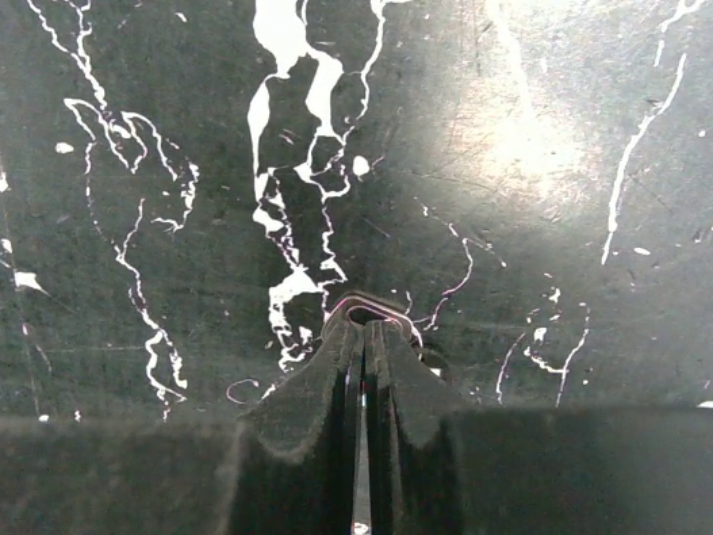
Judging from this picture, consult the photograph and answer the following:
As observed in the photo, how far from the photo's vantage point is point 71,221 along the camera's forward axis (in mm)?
141

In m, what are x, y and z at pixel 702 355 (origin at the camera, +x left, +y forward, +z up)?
(-0.106, 0.157, -0.027)

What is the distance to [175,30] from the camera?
4.60 inches

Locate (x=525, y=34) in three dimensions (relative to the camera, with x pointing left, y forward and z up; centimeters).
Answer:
(-3.7, 11.5, 5.1)

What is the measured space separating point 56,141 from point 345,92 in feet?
0.234

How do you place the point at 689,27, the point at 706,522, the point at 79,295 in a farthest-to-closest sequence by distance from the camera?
1. the point at 79,295
2. the point at 689,27
3. the point at 706,522

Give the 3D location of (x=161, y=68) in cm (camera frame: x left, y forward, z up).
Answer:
(4.4, 12.1, 4.5)

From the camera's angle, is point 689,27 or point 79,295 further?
point 79,295

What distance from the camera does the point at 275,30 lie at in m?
0.116

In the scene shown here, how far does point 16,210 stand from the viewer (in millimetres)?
140

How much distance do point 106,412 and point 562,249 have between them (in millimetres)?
149

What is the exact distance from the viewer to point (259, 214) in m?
0.138

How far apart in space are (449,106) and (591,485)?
0.106m

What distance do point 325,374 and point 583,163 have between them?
0.270 ft

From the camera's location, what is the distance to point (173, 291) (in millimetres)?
151

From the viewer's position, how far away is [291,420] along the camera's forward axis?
0.079 m

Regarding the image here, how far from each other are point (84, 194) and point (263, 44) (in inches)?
2.38

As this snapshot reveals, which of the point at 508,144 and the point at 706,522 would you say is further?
the point at 508,144

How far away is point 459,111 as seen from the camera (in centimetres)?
12.4

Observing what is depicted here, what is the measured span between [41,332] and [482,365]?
13.1 centimetres

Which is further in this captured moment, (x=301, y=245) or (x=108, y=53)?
(x=301, y=245)

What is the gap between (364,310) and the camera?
0.500 ft

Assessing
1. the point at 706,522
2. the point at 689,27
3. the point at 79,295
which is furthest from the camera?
the point at 79,295
